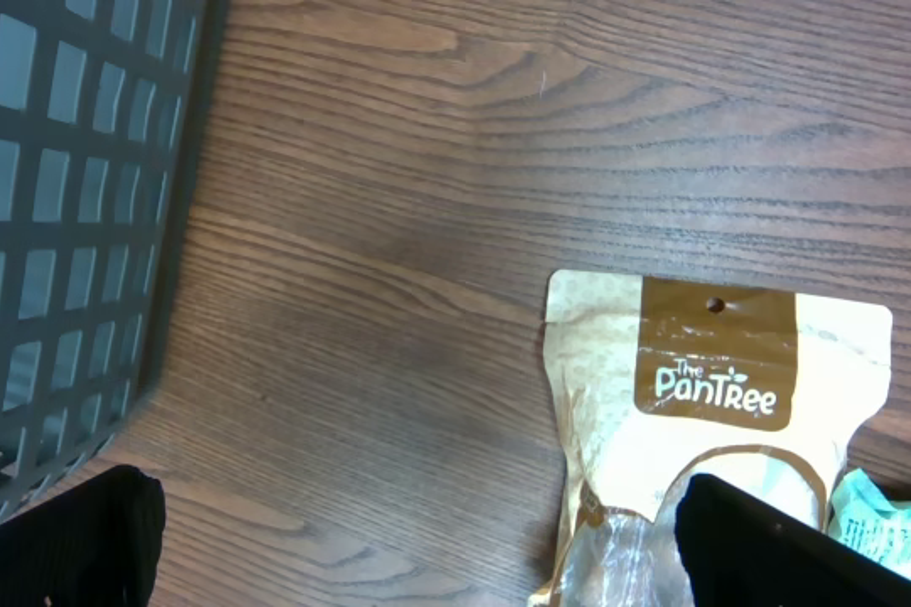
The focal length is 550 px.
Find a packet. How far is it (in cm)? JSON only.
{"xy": [721, 380], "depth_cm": 24.6}
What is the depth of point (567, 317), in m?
0.271
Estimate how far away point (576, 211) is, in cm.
27.5
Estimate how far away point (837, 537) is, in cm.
25.1
